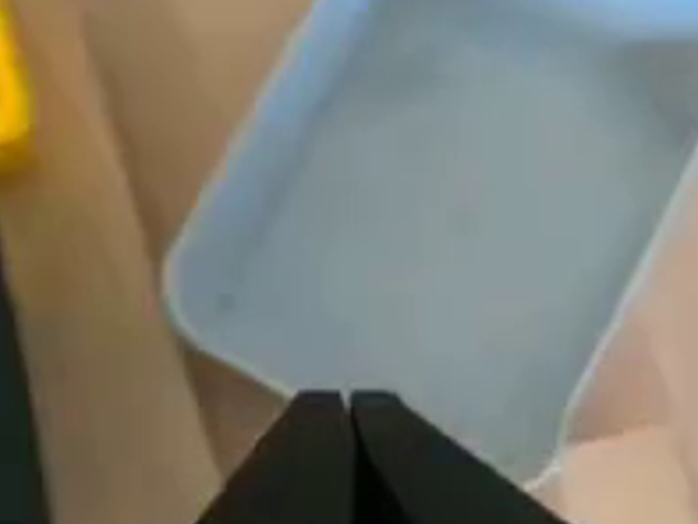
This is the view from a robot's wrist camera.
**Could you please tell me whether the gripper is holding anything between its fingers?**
The gripper's fingers appear closed together with nothing visibly held between them.

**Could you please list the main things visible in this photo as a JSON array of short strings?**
["pale grey-blue tray", "black gripper fingers", "yellow object at the left edge", "dark object at the lower left edge", "tan surface"]

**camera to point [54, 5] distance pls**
As far as I can tell, point [54, 5] is 43.2cm from the camera.

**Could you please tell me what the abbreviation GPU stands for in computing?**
Graphics processing unit

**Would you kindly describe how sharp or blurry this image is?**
Quite blurry and low in detail

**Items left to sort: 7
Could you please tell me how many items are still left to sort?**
There are 7 items left to sort.

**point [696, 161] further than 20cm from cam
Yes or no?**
Yes.

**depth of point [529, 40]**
The camera sees point [529, 40] at a depth of 46.0cm.

